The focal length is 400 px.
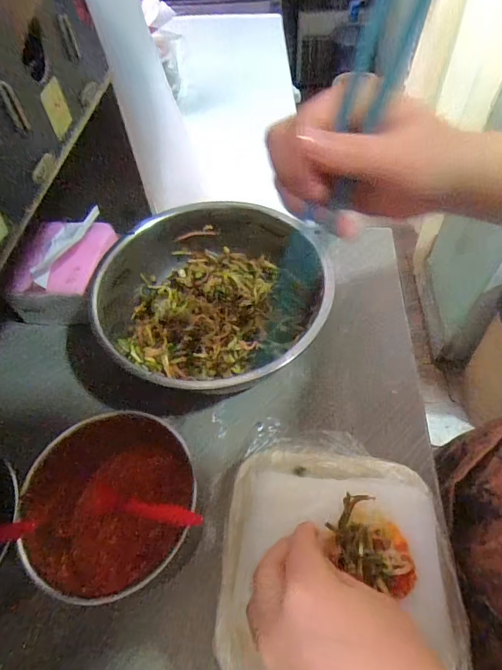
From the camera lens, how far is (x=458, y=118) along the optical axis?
1.46 meters

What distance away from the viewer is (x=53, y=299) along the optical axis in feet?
1.35

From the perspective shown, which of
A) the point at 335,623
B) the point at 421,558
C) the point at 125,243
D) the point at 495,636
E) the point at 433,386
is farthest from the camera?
the point at 433,386

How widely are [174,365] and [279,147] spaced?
0.23 meters

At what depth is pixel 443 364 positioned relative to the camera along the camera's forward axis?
4.630ft

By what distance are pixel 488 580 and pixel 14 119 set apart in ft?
1.58

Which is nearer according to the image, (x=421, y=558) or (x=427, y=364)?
(x=421, y=558)

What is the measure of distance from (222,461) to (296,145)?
26.1 cm

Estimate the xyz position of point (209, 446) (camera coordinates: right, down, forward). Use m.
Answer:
(-0.038, 0.100, 0.360)

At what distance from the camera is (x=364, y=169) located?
0.20m

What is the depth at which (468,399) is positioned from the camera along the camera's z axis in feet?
4.34

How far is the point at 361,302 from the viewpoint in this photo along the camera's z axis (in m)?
0.44

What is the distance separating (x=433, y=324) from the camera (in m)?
1.37

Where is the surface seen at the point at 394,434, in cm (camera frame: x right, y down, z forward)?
(13.1, 9.1, 36.8)

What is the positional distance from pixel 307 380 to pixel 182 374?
122 mm

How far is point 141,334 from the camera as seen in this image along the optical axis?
402mm

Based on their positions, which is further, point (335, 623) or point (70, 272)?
point (70, 272)

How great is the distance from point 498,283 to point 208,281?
0.99 m

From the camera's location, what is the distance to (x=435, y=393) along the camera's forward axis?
1.38 m

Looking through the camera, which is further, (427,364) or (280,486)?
(427,364)

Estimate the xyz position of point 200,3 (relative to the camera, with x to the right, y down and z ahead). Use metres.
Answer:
(-0.189, -1.246, 1.509)

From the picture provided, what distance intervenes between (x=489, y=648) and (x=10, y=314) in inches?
20.77

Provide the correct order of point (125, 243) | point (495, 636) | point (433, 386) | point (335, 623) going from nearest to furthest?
point (335, 623), point (495, 636), point (125, 243), point (433, 386)
